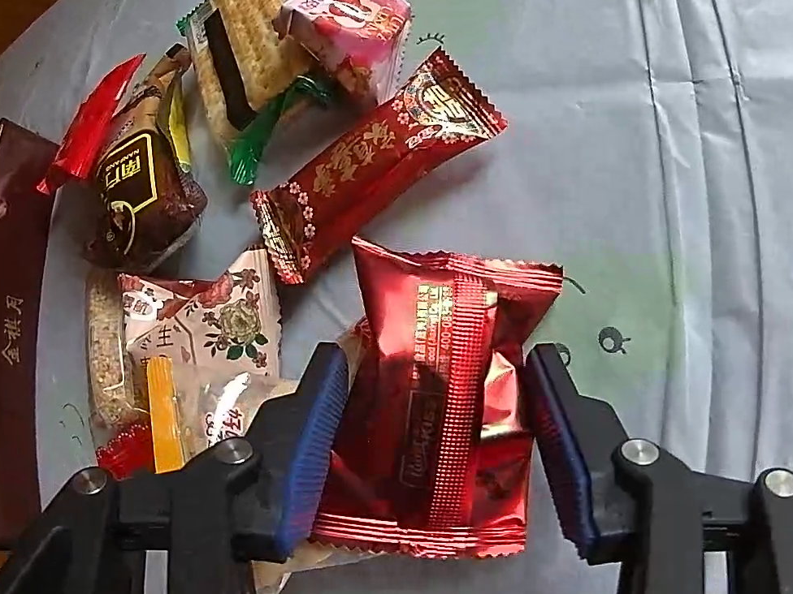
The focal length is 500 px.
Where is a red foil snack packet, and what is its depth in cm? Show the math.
Location: (439, 115)
Edge pixels: (266, 247), (474, 86)
Size in the image = √((474 - 266)² + (247 - 86)²) = 263 px
Real size ≈ 8.0 cm
Distance from the camera = focal length · real size / size in the image = 500 · 8.0 / 263 = 15.2 cm
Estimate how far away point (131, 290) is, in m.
0.148
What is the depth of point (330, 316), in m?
0.150
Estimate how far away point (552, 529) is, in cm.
10.9
